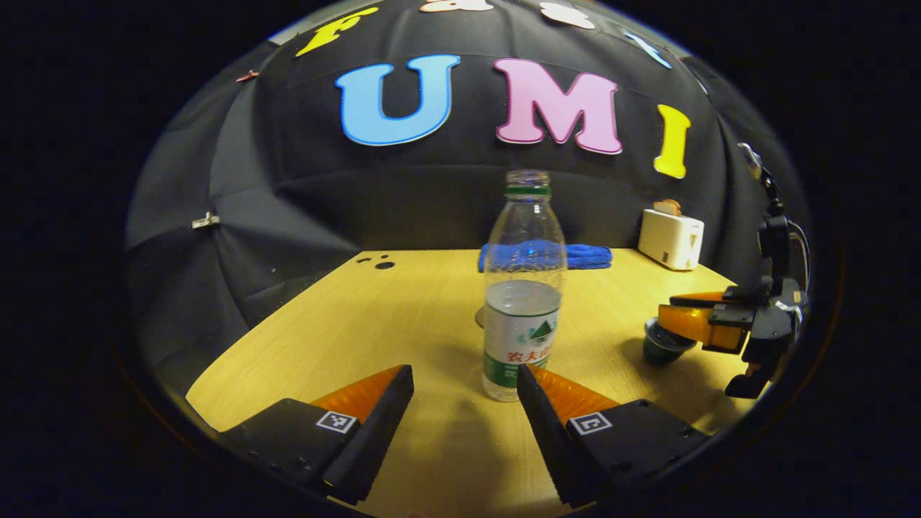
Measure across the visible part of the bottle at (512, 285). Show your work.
Physical size ≈ 5.3 cm
Edges: (485, 285), (562, 286)
Size in pixels = √((562 - 485)² + (286 - 285)²) = 77 px
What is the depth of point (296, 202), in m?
0.531
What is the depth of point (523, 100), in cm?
40.8
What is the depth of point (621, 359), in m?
0.213
